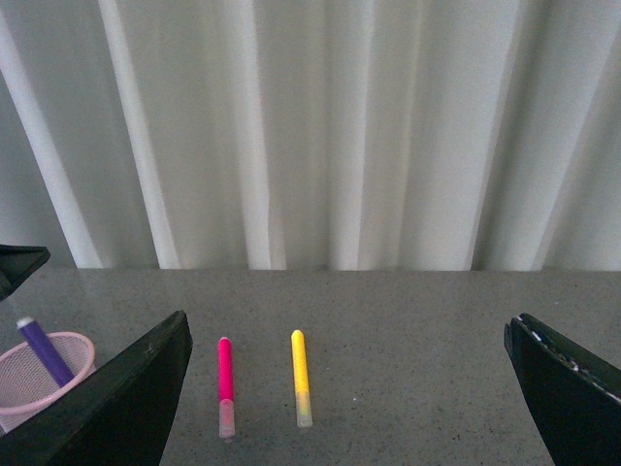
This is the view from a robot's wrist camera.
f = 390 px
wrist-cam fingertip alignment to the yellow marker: left by 0.8 inches, down by 11.4 inches
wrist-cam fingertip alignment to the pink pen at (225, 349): left by 4.5 inches, down by 11.4 inches
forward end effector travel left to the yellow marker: 9.1 inches
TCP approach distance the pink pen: 10.6 inches
